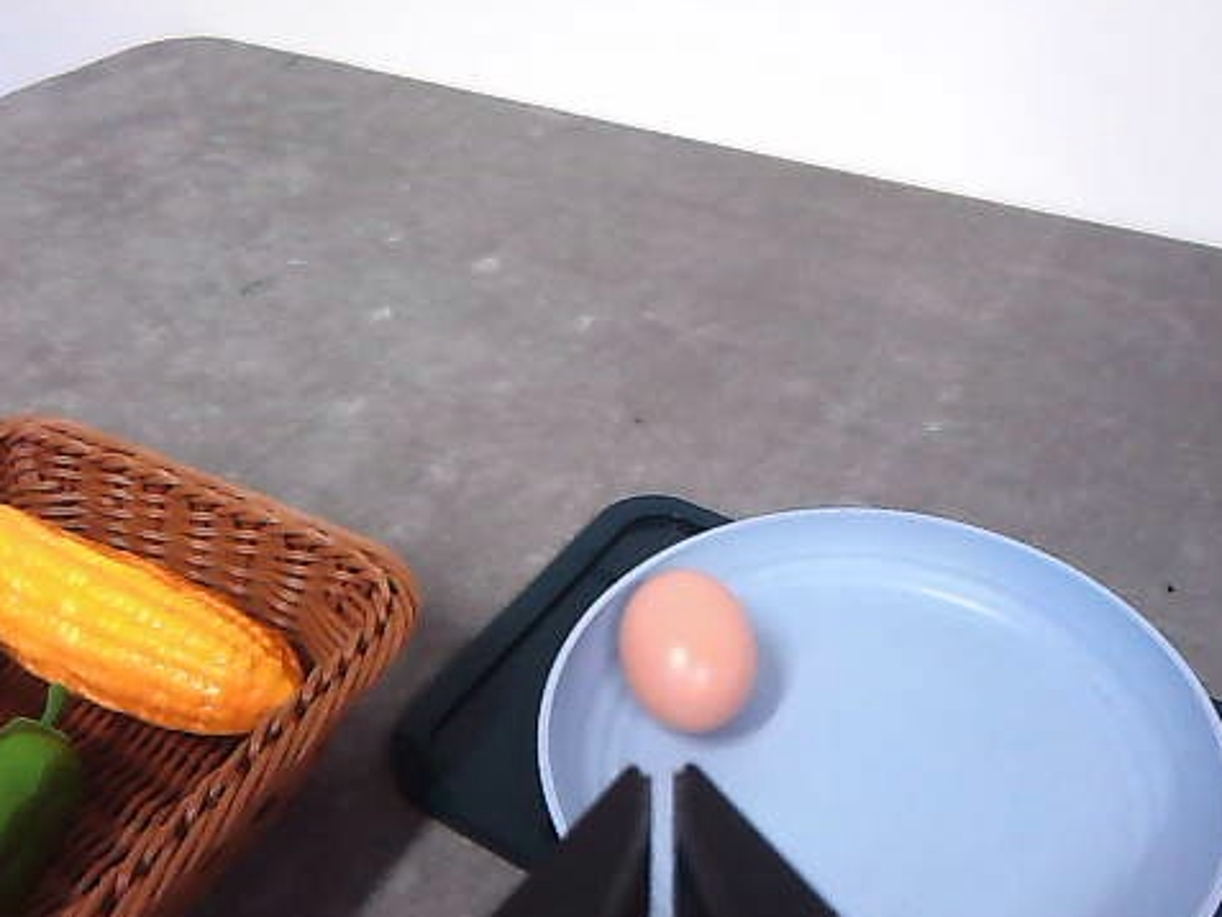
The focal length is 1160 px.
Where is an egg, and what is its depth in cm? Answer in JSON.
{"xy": [690, 654], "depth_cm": 34.8}
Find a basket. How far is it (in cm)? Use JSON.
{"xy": [165, 511], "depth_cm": 38.7}
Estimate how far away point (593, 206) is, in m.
0.680
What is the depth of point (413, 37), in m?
0.819
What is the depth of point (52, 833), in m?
0.319
